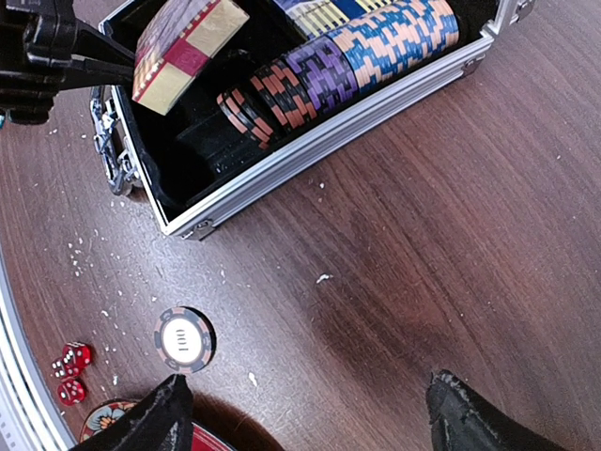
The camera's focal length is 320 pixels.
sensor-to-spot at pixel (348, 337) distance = 156 millimetres
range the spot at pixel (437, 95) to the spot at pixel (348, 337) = 146 millimetres
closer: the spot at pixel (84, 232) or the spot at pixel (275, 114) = the spot at pixel (275, 114)
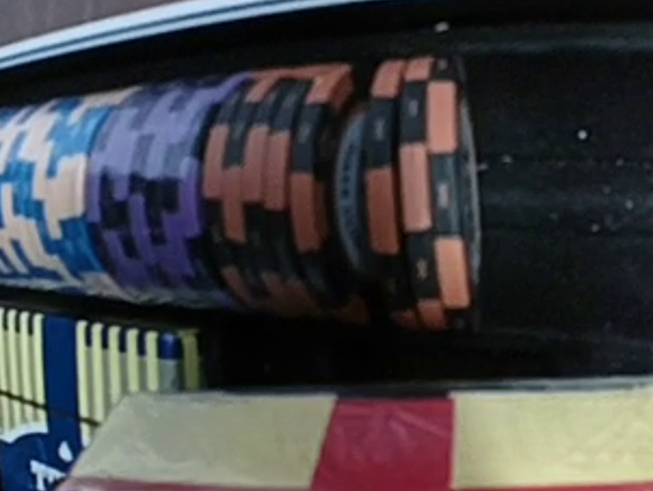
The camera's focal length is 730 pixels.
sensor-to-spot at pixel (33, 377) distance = 153 millimetres
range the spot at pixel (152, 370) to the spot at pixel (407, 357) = 51 millimetres
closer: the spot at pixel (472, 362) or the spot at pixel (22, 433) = the spot at pixel (472, 362)
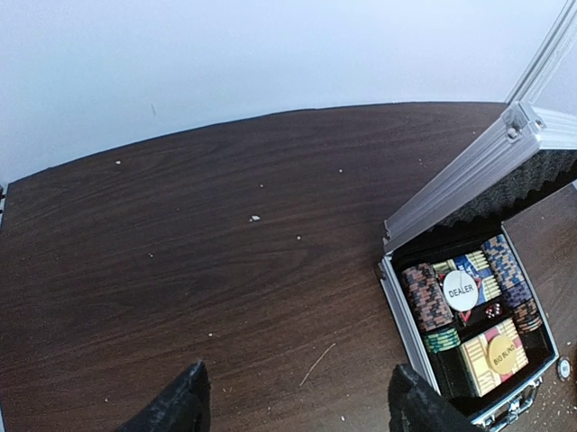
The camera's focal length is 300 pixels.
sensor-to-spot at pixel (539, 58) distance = 534 millimetres
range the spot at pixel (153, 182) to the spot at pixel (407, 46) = 451 millimetres
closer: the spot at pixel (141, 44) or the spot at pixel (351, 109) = the spot at pixel (141, 44)
